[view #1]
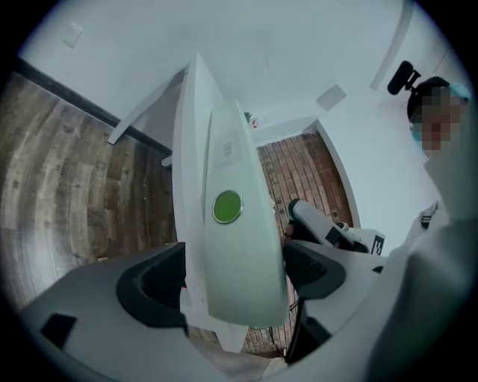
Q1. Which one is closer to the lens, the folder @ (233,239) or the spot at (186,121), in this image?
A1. folder @ (233,239)

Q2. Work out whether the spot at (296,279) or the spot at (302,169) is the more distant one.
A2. spot at (302,169)

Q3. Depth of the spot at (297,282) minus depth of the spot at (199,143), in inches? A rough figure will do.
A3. -2

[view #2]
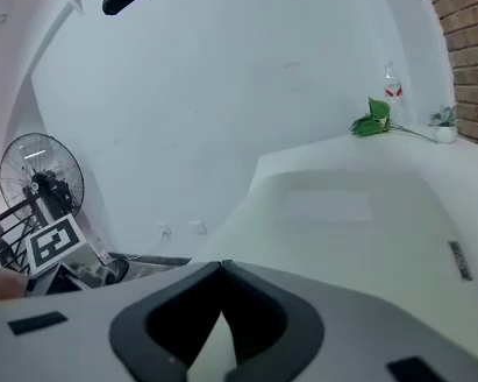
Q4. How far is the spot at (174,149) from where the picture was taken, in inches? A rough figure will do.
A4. 34

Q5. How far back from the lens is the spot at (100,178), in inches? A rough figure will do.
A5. 42

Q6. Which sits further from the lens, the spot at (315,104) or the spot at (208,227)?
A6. spot at (208,227)

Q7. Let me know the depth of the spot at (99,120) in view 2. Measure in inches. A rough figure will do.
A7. 34

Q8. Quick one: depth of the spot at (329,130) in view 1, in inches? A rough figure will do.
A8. 27

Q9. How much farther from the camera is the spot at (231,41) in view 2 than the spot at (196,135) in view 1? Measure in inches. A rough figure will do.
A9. 18

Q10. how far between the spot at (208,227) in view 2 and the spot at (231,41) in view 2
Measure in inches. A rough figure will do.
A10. 38

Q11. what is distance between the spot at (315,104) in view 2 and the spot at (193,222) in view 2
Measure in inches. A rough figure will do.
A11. 36

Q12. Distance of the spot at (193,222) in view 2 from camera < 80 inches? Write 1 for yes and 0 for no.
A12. 1

